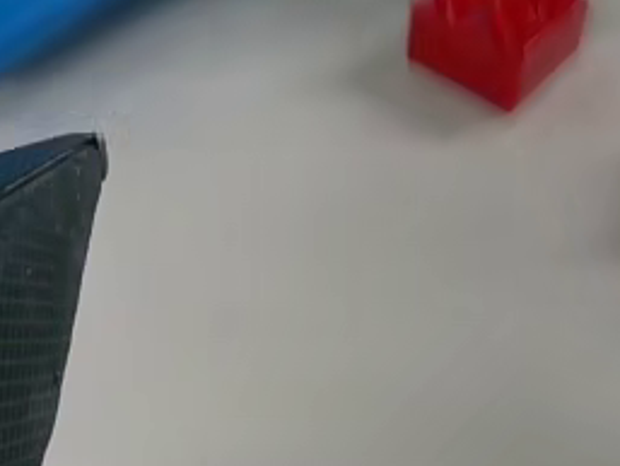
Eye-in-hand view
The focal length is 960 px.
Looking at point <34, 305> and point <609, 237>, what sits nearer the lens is point <34, 305>.
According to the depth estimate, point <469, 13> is 21.8 cm from the camera.
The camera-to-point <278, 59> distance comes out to 23.5 cm.
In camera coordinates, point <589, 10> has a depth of 24.1 cm.
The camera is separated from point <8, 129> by 22.2 cm.
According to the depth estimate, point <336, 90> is 22.8 cm from the camera.
